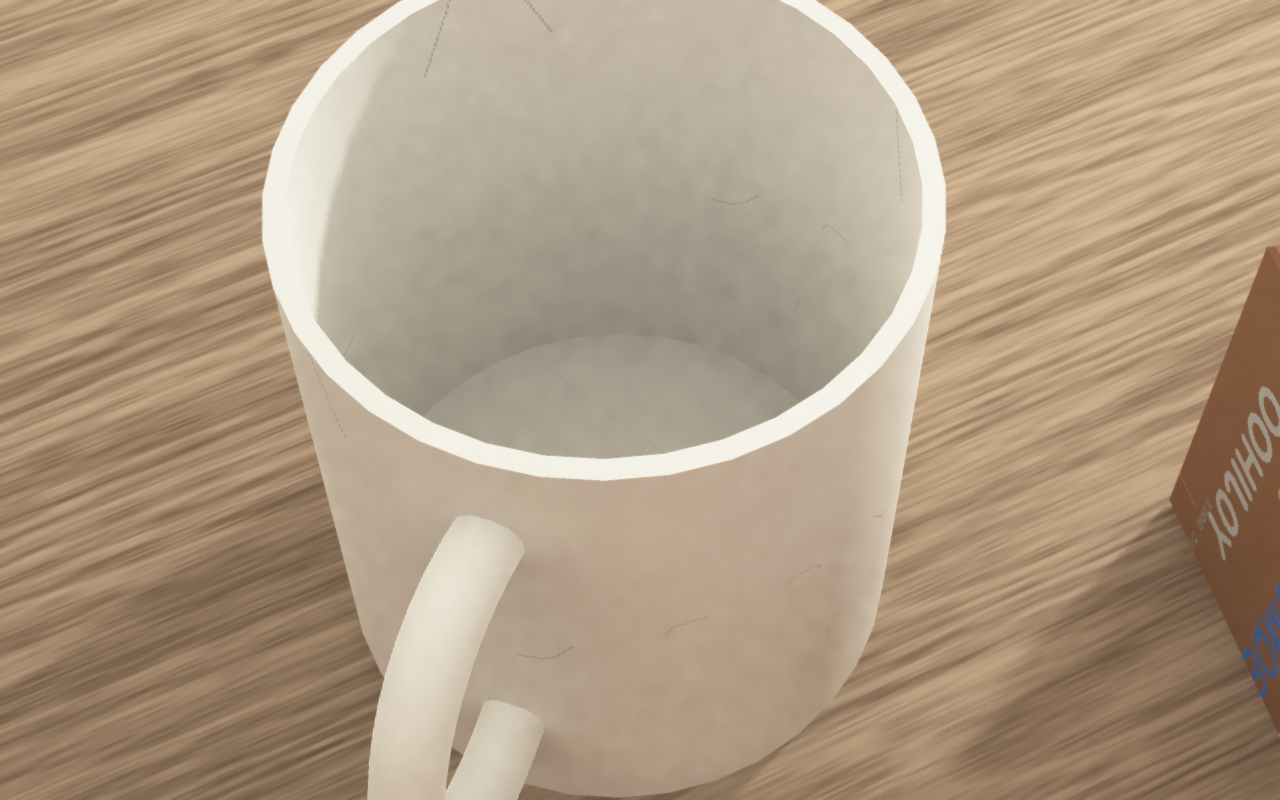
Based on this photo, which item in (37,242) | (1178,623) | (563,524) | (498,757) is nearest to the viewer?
(563,524)

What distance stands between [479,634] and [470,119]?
0.308 ft

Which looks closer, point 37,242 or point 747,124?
point 747,124

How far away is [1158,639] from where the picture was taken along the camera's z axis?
344 millimetres

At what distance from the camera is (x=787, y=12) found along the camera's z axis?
295 mm

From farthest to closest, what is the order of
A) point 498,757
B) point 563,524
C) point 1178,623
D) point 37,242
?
point 37,242
point 1178,623
point 498,757
point 563,524

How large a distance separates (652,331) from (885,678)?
76 mm

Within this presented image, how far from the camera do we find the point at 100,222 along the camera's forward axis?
1.296ft

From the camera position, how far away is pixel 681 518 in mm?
261

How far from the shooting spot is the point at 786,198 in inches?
12.88

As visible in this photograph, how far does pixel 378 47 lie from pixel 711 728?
111mm

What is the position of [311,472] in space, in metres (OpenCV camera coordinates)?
(-0.057, 0.013, 0.364)

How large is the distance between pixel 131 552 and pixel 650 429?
0.297 feet

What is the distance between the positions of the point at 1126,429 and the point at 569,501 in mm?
146

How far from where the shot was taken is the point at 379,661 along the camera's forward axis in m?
0.338

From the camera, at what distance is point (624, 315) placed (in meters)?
0.370

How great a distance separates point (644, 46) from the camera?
313 mm

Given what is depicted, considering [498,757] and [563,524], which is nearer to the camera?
[563,524]

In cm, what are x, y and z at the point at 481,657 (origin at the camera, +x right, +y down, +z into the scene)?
(-2.3, 3.7, 29.9)

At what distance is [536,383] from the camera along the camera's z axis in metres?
0.369

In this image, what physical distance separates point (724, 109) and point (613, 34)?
0.021 m

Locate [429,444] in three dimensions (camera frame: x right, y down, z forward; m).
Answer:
(-0.025, 0.005, 0.254)
